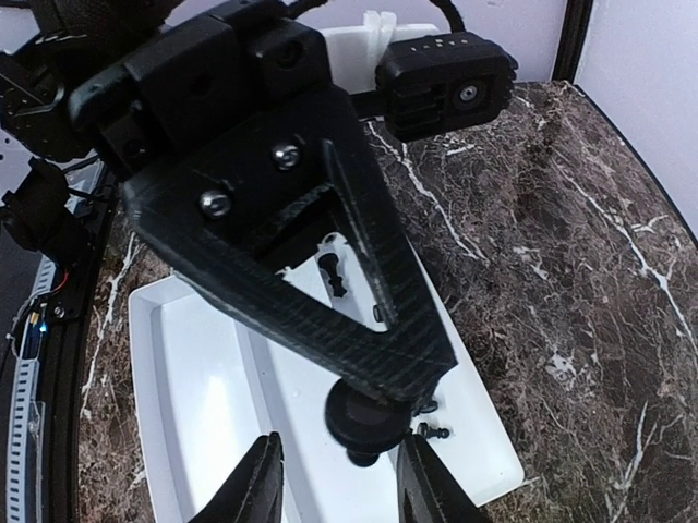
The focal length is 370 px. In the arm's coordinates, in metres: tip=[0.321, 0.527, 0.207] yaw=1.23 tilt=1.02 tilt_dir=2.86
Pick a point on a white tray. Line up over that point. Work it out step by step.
White tray: pixel (216, 386)
Where the gripper would land: (340, 451)
Gap right in the picture ≈ -0.129 m
Gap up in the picture ≈ 0.067 m
Picture right, in the arm's axes = (cos(yaw), sin(yaw)) = (cos(1.23), sin(1.23)) = (0.334, 0.942)
Picture up, in the arm's axes = (-sin(yaw), cos(yaw)) = (-0.942, 0.334)
Move = gap right · picture right + gap up · picture up = -0.129 · (0.334, 0.942) + 0.067 · (-0.942, 0.334) = (-0.106, -0.099) m
Target = tip + move = (0.321, 0.527) + (-0.106, -0.099) = (0.215, 0.428) m
Distance to move = √((-0.106)² + (-0.099)²) = 0.145 m
Lined up to begin with (within 0.02 m)? 0.145 ≥ 0.02, so no
